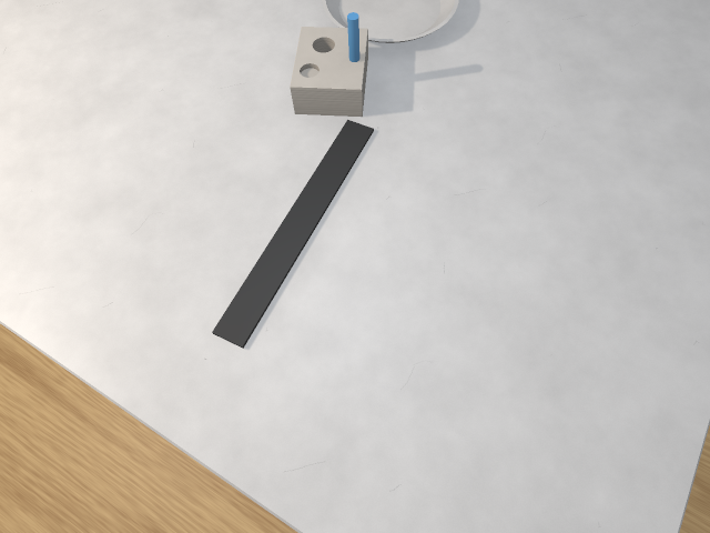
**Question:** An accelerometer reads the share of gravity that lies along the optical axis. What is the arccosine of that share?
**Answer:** Approx. 27 deg.

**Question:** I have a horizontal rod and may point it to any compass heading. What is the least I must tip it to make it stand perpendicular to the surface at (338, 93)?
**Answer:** Approx. 2 deg.

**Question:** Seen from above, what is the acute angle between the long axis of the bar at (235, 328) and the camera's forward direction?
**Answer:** Approx. 29 deg.

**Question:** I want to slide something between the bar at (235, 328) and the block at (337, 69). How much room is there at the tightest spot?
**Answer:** Approx. 9 mm.

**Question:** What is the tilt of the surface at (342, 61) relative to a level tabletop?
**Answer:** Approx. 0 deg.

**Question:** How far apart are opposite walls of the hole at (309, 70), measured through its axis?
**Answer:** Approx. 22 mm.

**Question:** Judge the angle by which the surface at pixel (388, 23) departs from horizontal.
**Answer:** Approx. 0 deg.

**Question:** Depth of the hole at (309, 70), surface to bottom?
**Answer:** Approx. 7 mm.

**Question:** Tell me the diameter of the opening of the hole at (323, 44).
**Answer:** Approx. 26 mm.

